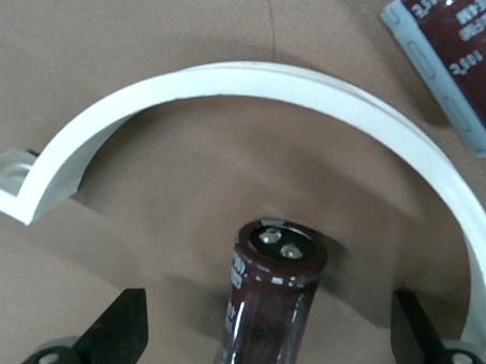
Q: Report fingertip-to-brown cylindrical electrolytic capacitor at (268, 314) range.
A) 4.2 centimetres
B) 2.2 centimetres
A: A
